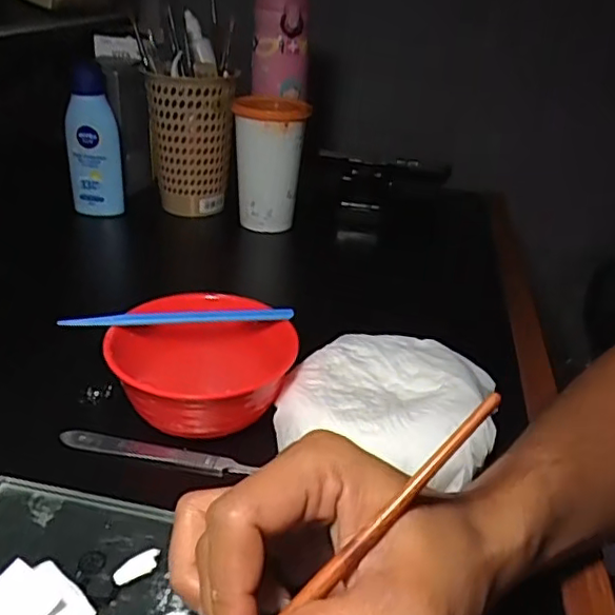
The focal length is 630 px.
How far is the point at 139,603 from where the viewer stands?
0.876 ft

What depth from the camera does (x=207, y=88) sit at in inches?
23.88

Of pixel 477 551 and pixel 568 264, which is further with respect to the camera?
pixel 568 264

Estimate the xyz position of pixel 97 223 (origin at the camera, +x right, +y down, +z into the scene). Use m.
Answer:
(-0.222, -0.088, 0.665)

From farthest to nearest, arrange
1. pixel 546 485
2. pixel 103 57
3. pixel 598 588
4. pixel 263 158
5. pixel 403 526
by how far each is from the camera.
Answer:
pixel 103 57
pixel 263 158
pixel 598 588
pixel 546 485
pixel 403 526

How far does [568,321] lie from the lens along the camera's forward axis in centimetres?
117.9

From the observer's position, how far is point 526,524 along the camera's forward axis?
25.3 centimetres

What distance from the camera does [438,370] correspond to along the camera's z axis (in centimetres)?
37.5

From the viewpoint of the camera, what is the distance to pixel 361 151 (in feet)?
4.204

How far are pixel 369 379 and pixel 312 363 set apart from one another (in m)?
0.036

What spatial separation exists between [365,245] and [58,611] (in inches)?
19.63

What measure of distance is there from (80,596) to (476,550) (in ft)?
0.535

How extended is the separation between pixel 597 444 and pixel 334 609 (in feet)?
0.533

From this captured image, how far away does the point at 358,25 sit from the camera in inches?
30.98

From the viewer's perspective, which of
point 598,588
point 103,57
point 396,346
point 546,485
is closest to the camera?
point 546,485

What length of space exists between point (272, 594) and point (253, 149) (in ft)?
1.476

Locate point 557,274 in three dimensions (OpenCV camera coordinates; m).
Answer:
(0.425, -0.056, 1.069)

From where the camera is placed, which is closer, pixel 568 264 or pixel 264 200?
pixel 264 200

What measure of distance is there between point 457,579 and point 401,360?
0.186 m

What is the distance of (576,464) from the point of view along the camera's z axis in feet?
0.923

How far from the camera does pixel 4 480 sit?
32.4 cm

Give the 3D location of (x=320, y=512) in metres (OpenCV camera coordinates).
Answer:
(0.005, 0.073, 0.225)
